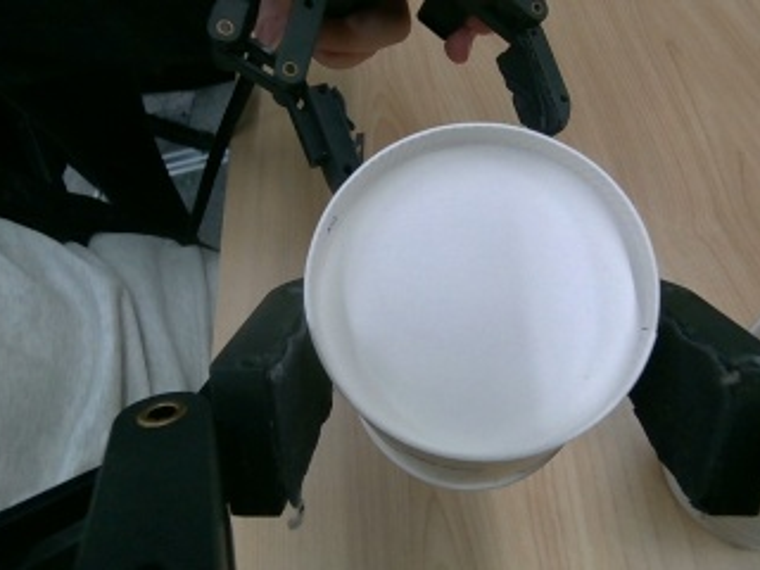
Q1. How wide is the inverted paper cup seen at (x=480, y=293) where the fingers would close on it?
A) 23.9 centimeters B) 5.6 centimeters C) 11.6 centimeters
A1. B

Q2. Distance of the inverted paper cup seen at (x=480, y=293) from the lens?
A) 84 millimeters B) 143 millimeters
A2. A

